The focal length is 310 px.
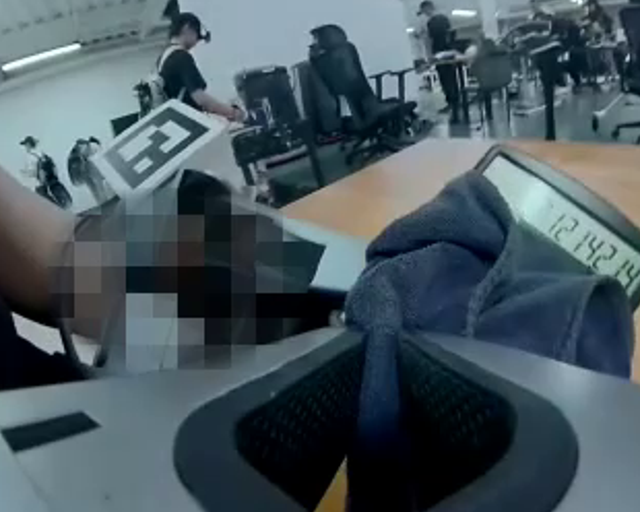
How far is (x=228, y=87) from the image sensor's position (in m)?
3.025

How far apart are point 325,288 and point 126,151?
0.419 ft

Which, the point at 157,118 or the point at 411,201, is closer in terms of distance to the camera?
the point at 157,118

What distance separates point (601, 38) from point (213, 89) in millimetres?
3312

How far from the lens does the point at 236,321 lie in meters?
0.141

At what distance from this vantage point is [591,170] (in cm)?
48.9

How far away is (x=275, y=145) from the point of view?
1709mm

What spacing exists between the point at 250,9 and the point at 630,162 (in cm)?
387.6

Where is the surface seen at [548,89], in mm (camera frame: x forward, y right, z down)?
(1156, 1155, -806)

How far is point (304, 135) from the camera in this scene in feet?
5.864

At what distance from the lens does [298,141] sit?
70.06 inches

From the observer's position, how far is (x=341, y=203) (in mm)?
714

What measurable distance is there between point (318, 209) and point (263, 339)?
590mm

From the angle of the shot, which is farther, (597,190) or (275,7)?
(275,7)

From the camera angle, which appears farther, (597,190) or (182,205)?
(597,190)

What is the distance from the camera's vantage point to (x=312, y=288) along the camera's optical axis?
0.134 metres

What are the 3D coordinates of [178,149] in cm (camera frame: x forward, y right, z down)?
(14.7, -7.2, -5.0)

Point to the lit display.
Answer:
[595,240]
